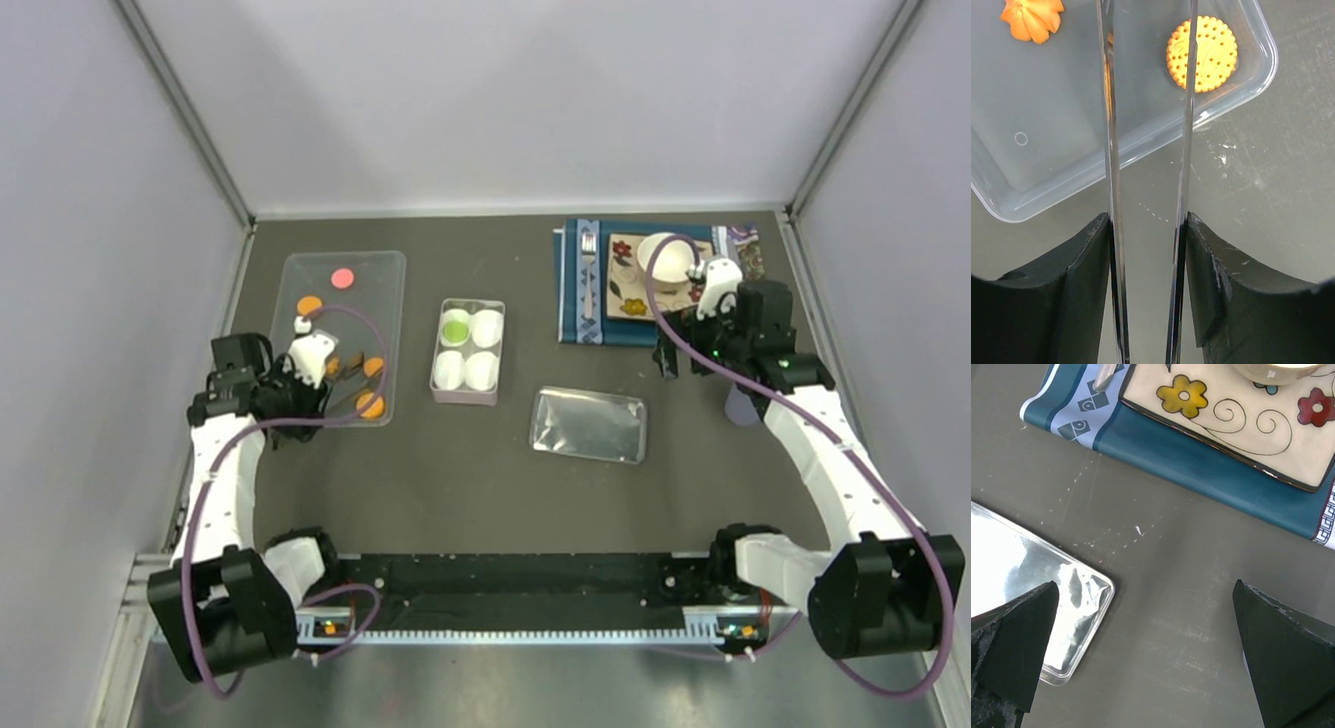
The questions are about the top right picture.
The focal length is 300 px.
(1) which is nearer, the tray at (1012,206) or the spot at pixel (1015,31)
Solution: The spot at pixel (1015,31).
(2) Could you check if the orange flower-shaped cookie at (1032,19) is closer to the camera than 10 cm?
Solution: Nope.
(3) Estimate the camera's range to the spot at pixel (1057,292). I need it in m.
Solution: 0.064 m.
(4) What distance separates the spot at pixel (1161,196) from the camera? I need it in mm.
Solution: 240 mm.
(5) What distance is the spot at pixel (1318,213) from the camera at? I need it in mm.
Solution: 235 mm.
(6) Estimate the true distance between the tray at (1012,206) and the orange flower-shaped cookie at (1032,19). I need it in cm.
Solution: 14.4 cm.
